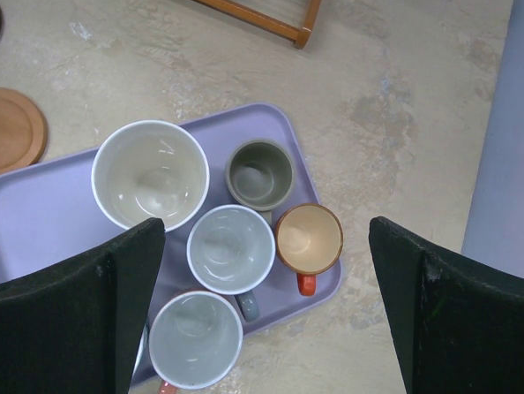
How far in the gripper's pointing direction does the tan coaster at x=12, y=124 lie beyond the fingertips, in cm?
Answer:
About 16.8 centimeters
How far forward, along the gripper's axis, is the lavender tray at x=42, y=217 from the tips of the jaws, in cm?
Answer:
About 9.7 centimeters
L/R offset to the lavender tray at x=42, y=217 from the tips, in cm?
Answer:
21.0 centimeters to the left
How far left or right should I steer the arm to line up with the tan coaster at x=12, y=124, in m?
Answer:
0.241 meters to the left
